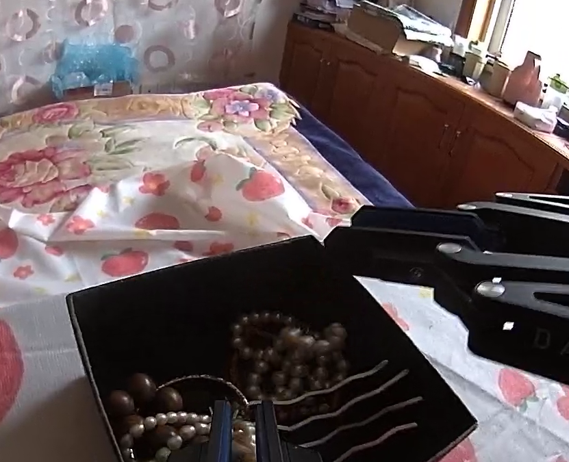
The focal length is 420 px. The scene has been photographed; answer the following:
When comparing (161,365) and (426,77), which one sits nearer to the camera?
(161,365)

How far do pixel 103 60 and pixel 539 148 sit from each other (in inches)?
67.88

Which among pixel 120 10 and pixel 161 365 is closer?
pixel 161 365

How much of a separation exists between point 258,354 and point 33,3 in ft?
6.204

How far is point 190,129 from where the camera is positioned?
113.2cm

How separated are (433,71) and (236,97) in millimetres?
773

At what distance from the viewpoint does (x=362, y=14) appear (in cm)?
164.2

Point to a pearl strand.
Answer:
(186,418)

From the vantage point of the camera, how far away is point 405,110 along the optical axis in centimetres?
155.4

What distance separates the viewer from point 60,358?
19.1 centimetres

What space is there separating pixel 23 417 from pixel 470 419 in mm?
202

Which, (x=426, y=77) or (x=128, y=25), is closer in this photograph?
(x=426, y=77)

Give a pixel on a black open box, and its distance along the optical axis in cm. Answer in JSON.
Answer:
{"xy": [176, 282], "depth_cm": 18.2}

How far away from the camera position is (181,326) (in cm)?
19.4

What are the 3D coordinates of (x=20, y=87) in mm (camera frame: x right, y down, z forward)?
(-1140, -706, 1549)

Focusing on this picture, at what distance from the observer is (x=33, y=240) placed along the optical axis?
2.078 ft

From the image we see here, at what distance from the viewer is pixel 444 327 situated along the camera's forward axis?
0.271 metres

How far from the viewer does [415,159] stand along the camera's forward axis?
155.4 cm

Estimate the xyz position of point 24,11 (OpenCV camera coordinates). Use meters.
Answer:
(-1.046, -1.004, 1.369)
